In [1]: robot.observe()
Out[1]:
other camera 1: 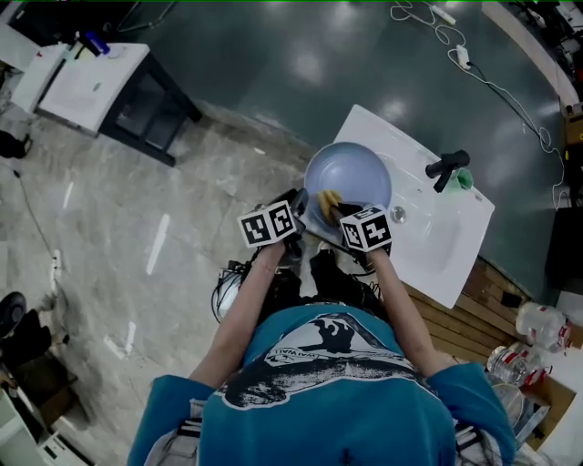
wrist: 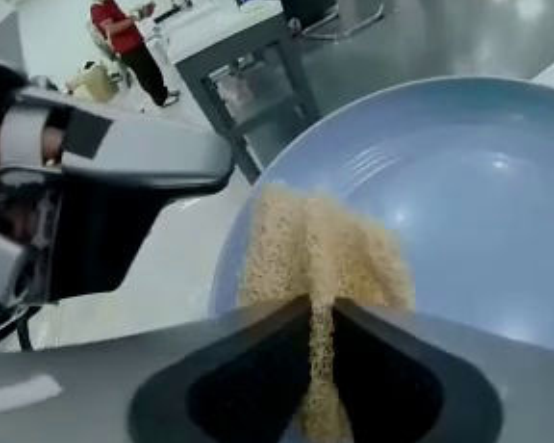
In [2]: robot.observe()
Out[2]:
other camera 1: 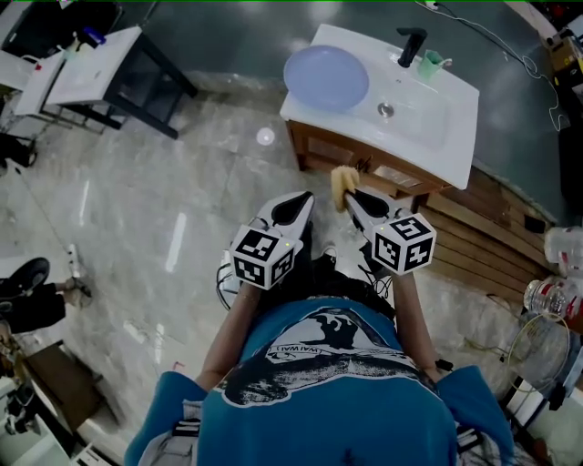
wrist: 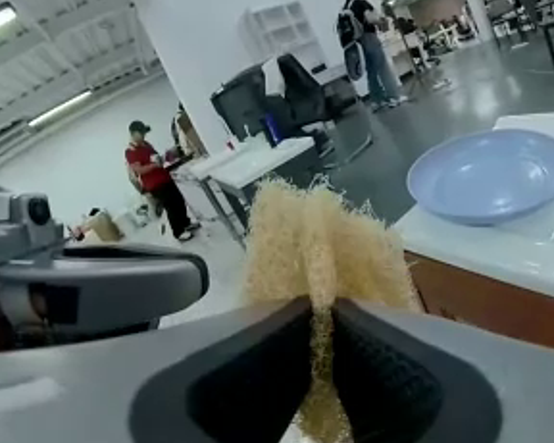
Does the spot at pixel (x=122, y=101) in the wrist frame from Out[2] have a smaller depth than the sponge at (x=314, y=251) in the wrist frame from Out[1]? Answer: no
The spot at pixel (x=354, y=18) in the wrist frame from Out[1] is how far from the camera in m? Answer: around 1.74 meters
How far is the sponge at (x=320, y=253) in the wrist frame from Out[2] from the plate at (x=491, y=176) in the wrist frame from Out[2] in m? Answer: around 0.41 meters
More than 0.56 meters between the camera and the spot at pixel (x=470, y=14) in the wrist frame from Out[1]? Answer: yes
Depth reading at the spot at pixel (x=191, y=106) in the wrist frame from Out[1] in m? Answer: around 2.64 meters
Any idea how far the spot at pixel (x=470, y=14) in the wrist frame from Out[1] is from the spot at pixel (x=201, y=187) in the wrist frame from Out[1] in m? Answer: around 1.96 meters
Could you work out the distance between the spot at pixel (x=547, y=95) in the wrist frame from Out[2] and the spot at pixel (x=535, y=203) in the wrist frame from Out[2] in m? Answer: around 1.99 meters
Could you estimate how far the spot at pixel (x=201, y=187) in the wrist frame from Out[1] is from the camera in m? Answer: around 0.14 meters
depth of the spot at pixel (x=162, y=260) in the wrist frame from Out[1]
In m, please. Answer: around 1.51 meters
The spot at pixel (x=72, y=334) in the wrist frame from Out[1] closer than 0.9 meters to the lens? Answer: no
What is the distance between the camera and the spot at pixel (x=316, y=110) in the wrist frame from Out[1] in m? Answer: around 1.06 meters
